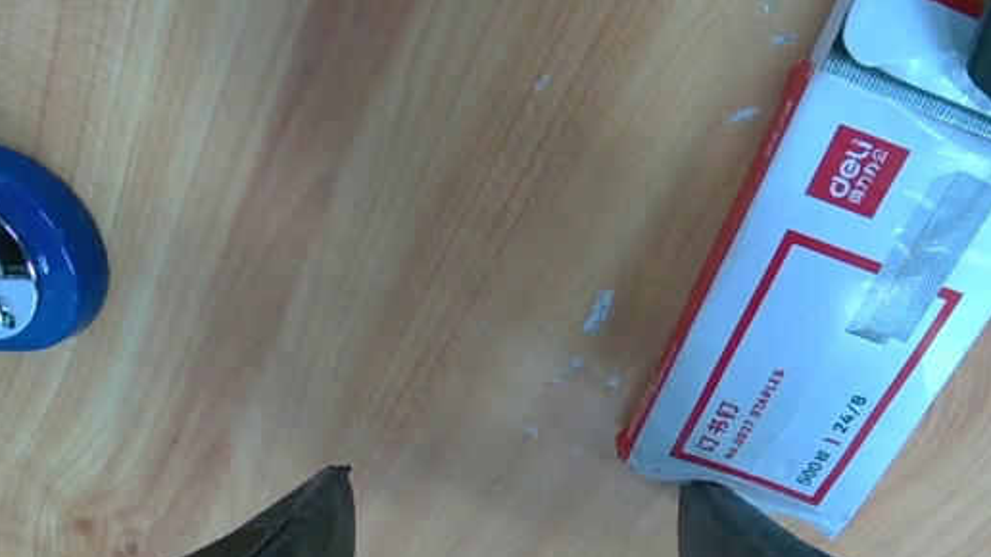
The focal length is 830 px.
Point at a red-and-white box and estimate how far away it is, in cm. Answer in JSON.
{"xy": [905, 194], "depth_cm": 11.0}
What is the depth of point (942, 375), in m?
0.124
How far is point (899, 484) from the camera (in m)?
0.147
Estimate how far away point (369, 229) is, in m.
0.137
